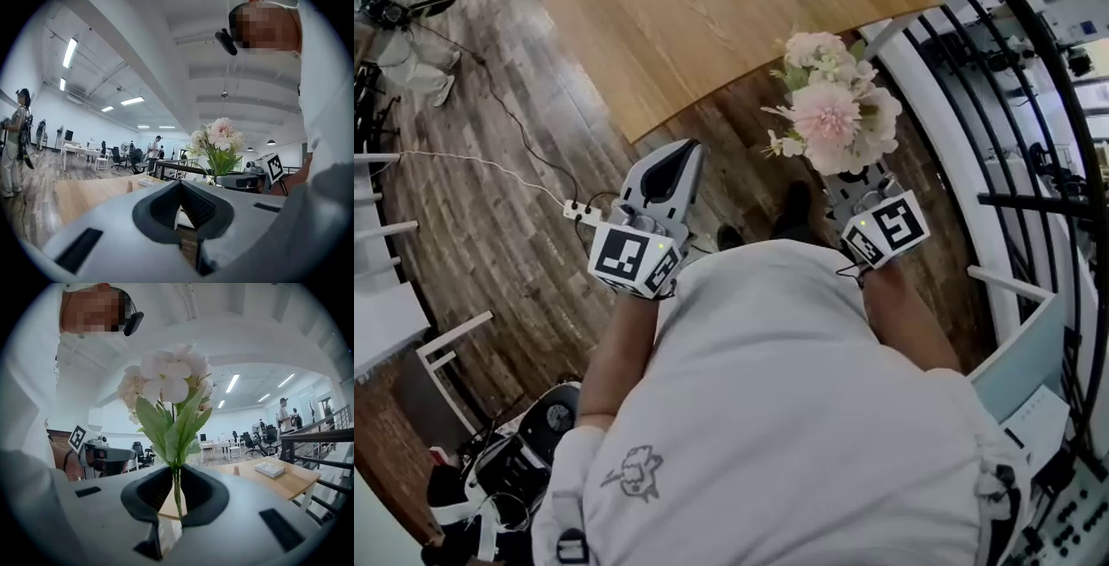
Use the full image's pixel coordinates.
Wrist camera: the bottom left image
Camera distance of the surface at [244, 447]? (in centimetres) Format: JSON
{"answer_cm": 403.0}

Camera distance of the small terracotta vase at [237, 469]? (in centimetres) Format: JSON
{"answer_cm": 52.2}

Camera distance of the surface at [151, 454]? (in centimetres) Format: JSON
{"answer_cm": 375.7}

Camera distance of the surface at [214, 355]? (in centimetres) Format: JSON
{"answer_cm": 84.6}

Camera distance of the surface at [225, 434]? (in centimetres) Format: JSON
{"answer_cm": 556.3}

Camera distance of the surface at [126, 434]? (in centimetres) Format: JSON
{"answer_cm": 288.2}

